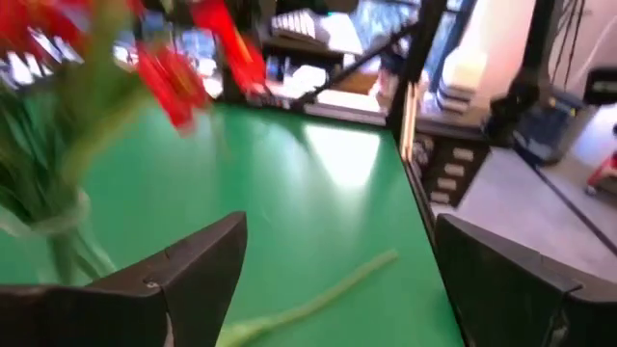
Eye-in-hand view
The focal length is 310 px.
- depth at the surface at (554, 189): 272 cm
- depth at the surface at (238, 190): 48 cm
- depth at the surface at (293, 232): 43 cm
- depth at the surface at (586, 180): 295 cm
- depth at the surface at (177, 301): 7 cm
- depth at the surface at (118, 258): 35 cm
